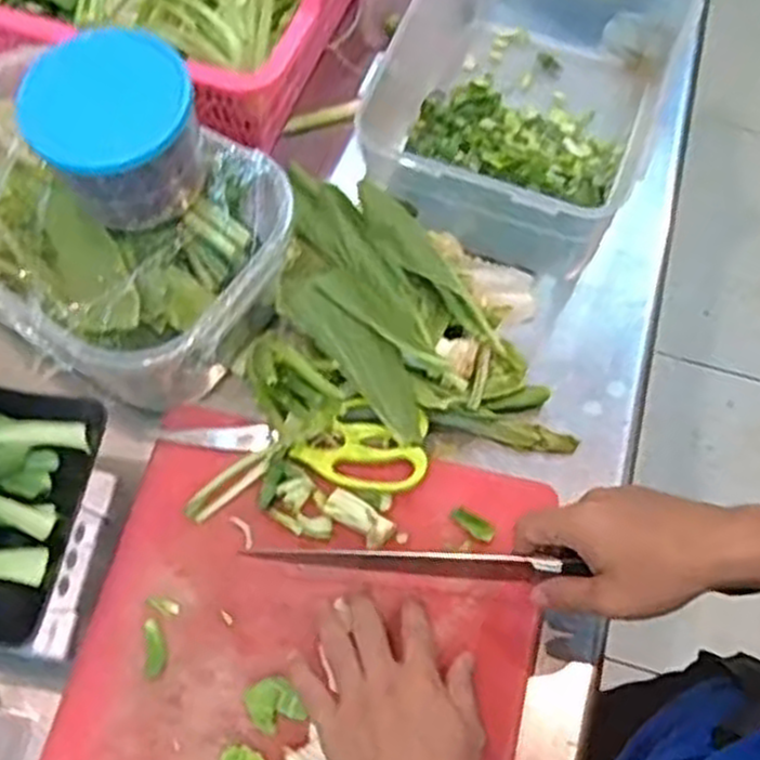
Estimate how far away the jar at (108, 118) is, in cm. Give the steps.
Edge pixels: (111, 27), (112, 230)
Real size ≈ 13.8 cm
Size in the image = √((112 − 111)² + (230 − 27)²) = 203 px
Focal length ≈ 850 px
Distance = focal length × real size ÷ size in the image = 850 × 13.8 ÷ 203 = 57.8 cm
